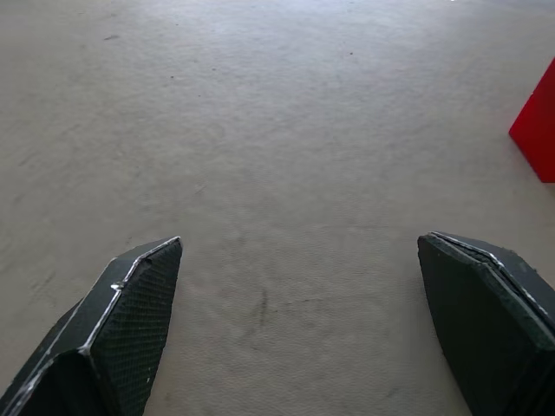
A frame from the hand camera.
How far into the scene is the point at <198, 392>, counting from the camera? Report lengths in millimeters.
82
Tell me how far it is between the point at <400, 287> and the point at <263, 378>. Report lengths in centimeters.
4.6
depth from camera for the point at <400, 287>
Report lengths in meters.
0.098
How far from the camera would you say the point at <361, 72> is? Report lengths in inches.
7.0
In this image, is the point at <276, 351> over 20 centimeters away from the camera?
no
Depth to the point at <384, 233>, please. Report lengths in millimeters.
111
